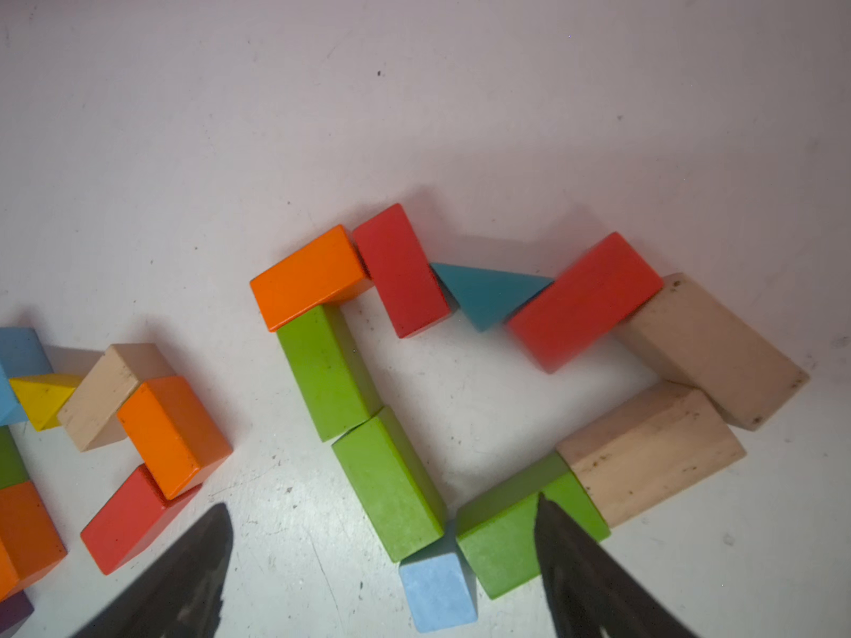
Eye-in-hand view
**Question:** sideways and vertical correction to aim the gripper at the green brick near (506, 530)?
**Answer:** right: 5.4 cm, down: 6.9 cm

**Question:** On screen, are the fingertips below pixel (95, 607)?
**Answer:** no

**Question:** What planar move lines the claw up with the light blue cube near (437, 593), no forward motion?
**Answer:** right: 2.3 cm, down: 9.9 cm

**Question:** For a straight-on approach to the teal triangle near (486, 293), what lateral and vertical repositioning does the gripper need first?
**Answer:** right: 4.7 cm, up: 2.1 cm

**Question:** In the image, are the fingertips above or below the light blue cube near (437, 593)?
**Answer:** above

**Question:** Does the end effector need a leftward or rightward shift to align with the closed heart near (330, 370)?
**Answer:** left

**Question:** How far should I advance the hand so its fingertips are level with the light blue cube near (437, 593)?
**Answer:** 3.7 cm

